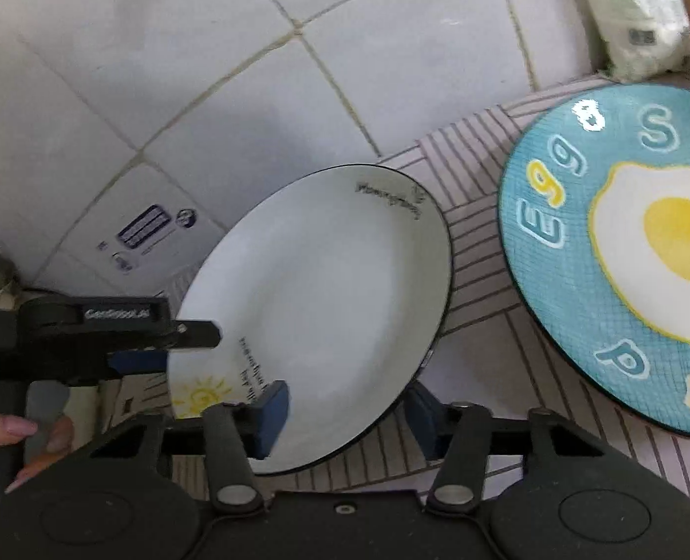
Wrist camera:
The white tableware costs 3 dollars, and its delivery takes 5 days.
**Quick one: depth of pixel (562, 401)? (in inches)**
5.2

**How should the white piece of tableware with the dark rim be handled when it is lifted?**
Gently, by its rim

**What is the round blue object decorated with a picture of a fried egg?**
Plate

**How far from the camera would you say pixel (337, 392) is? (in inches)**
6.7

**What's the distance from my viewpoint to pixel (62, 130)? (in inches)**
8.6

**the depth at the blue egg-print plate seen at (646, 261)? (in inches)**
5.4

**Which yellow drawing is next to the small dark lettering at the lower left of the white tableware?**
Sun

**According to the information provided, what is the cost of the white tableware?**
3 dollars

